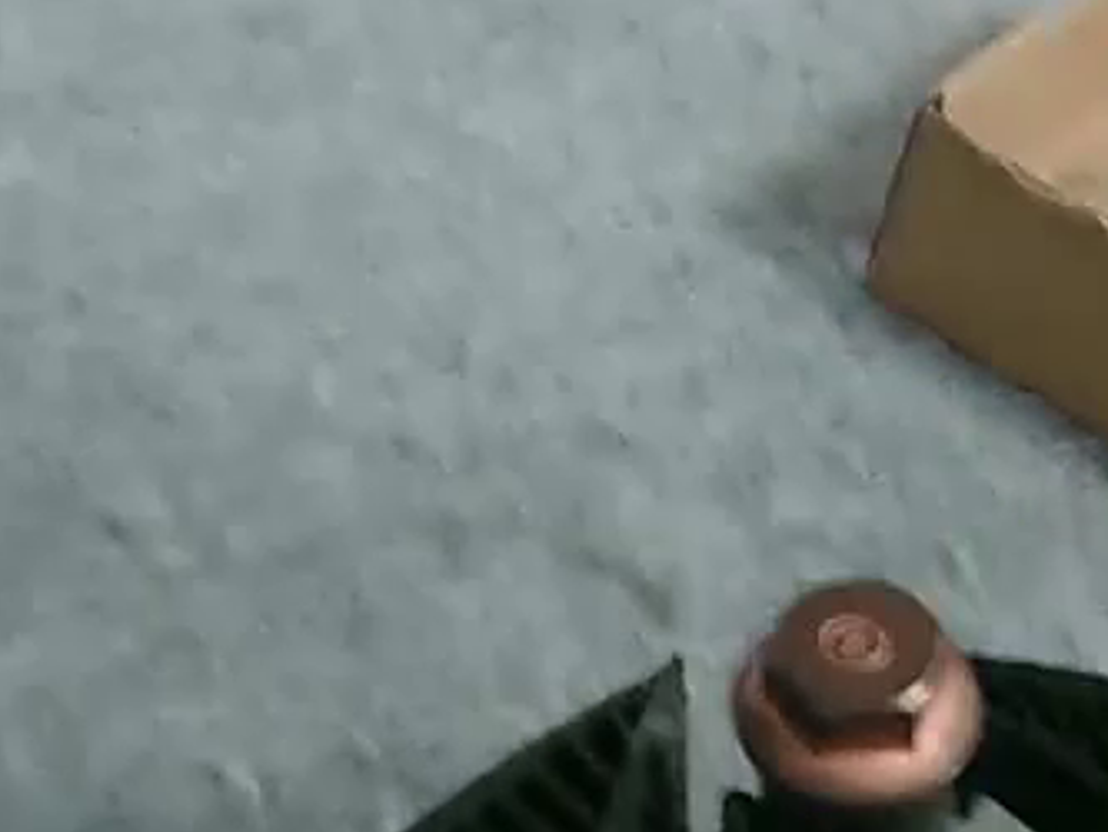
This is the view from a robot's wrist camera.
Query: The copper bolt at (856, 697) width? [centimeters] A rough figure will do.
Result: approx. 2 cm
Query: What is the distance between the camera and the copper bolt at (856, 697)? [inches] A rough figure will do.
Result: approx. 4 in
